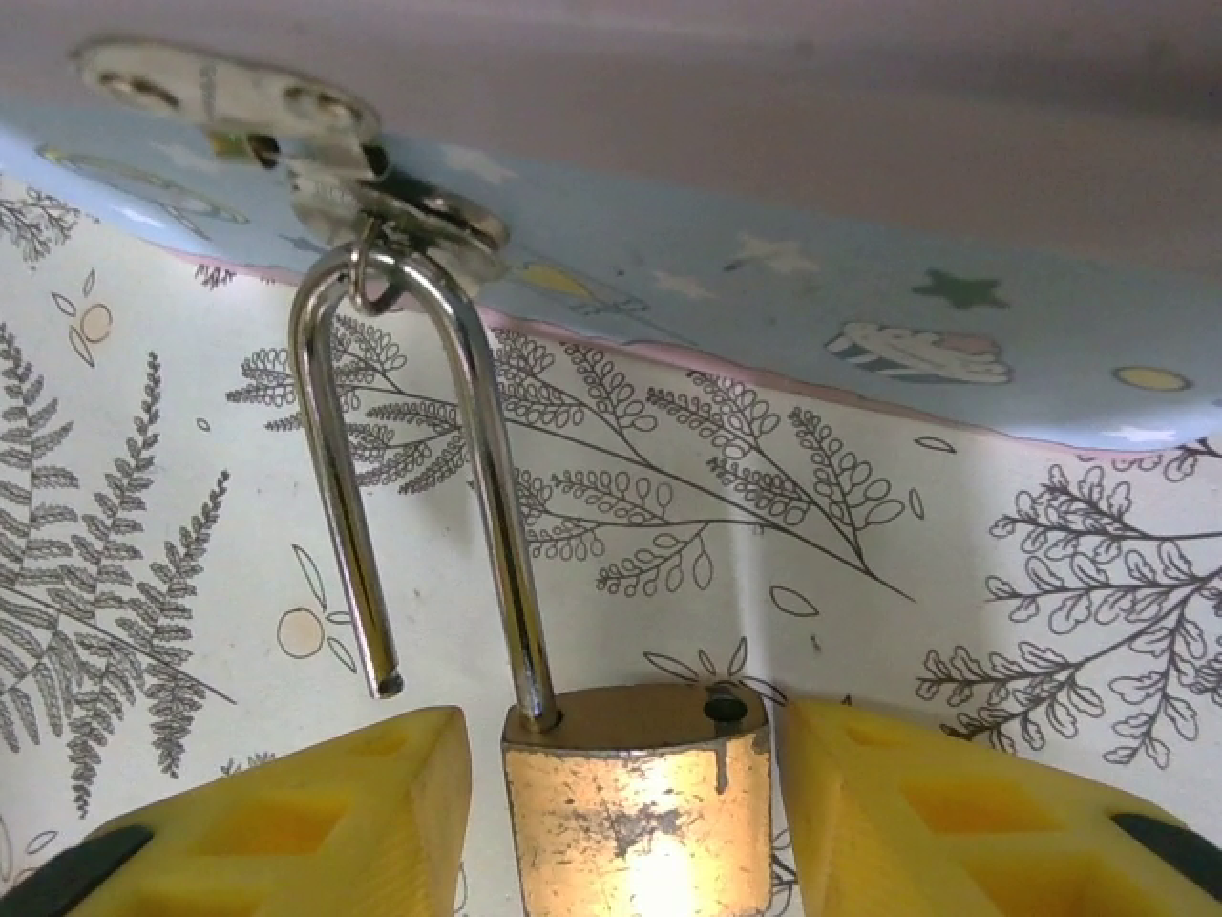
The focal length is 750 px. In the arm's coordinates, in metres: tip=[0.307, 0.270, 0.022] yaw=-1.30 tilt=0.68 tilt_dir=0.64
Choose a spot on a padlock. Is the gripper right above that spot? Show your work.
Padlock: pixel (638, 784)
Going straight down, the gripper lands at: (626, 742)
Error right in the picture ≈ 0.006 m
Error up in the picture ≈ -0.002 m
Picture right, in the arm's axes = (cos(yaw), sin(yaw)) = (cos(-1.30), sin(-1.30)) = (0.267, -0.964)
Picture up, in the arm's axes = (-sin(yaw), cos(yaw)) = (0.964, 0.267)
Move = error right * picture right + error up * picture up = 0.006 * (0.267, -0.964) + (-0.002) * (0.964, 0.267) = (0.000, -0.006) m
New position = tip + move = (0.307, 0.270) + (0.000, -0.006) = (0.307, 0.264) m
Distance to move = sqrt(0.000^2 + (-0.006)^2) = 0.006 m
Lined up (within 0.02 m)? 0.006 < 0.02, so yes
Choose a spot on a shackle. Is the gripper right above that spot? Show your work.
Shackle: pixel (337, 277)
Going straight down, the gripper lands at: (626, 742)
Error right in the picture ≈ -0.018 m
Error up in the picture ≈ 0.050 m
Picture right, in the arm's axes = (cos(yaw), sin(yaw)) = (cos(-1.30), sin(-1.30)) = (0.267, -0.964)
Picture up, in the arm's axes = (-sin(yaw), cos(yaw)) = (0.964, 0.267)
Move = error right * picture right + error up * picture up = -0.018 * (0.267, -0.964) + 0.050 * (0.964, 0.267) = (0.043, 0.031) m
New position = tip + move = (0.307, 0.270) + (0.043, 0.031) = (0.350, 0.301) m
Distance to move = sqrt(0.043^2 + 0.031^2) = 0.053 m
Lined up (within 0.02 m)? 0.053 >= 0.02, so no
